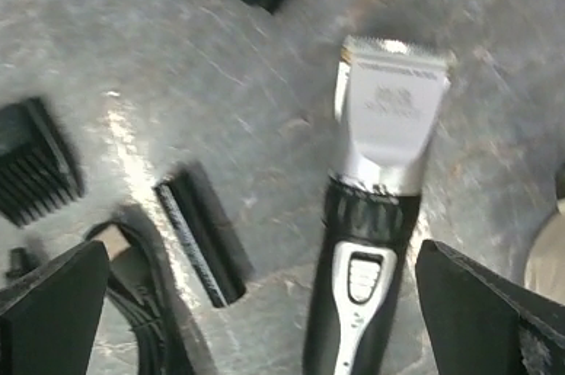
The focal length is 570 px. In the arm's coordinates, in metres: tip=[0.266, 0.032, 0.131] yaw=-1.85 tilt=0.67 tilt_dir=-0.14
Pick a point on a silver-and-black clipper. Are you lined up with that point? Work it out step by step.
Silver-and-black clipper: pixel (392, 85)
Where the gripper would land if lowered straight down: (290, 167)
Error right in the image ≈ 0.042 m
Error up in the image ≈ 0.040 m
Image right, in the arm's axes = (cos(yaw), sin(yaw)) = (cos(-1.85), sin(-1.85)) = (-0.276, -0.961)
Image up, in the arm's axes = (-sin(yaw), cos(yaw)) = (0.961, -0.276)
Move = error right · image right + error up · image up = 0.042 · (-0.276, -0.961) + 0.040 · (0.961, -0.276) = (0.027, -0.051) m
Target = tip + move = (0.266, 0.032) + (0.027, -0.051) = (0.293, -0.019) m
Length of the move = √(0.027² + (-0.051)²) = 0.058 m
Lined up (within 0.02 m)? 0.058 ≥ 0.02, so no
